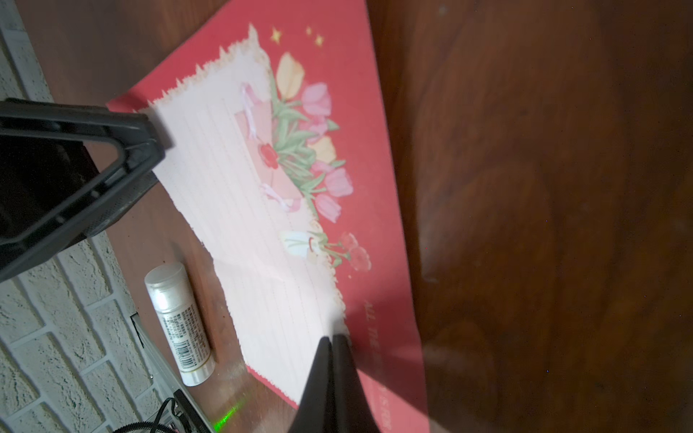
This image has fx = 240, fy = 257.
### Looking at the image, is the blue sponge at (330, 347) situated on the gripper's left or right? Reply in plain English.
I don't see any blue sponge in this image.

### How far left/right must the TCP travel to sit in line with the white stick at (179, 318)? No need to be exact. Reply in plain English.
For the fingers to line up with the white stick at (179, 318), the hand should shift 4 inches to the left.

